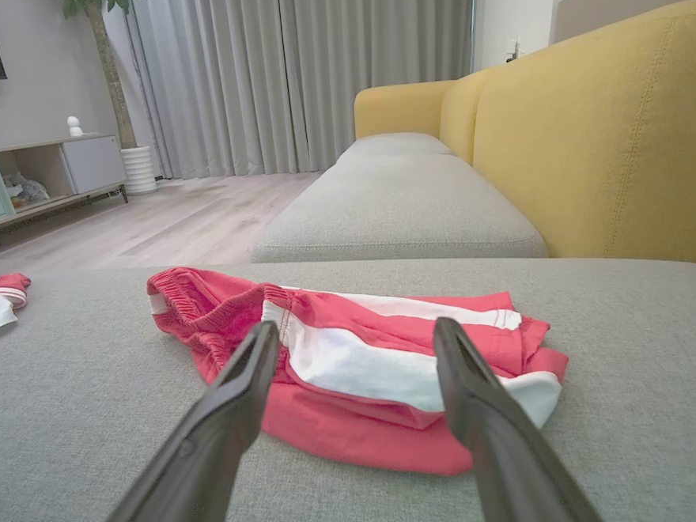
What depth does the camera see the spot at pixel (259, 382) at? 87 mm
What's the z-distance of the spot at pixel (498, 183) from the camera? 1180 mm
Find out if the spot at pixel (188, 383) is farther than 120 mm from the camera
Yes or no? yes
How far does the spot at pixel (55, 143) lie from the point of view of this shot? 2418 mm
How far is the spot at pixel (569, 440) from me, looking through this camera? 210 mm
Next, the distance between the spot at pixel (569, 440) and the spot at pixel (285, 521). 163 mm
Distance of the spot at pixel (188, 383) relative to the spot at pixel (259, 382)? 220 mm
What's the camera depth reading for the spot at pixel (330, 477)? 200 mm
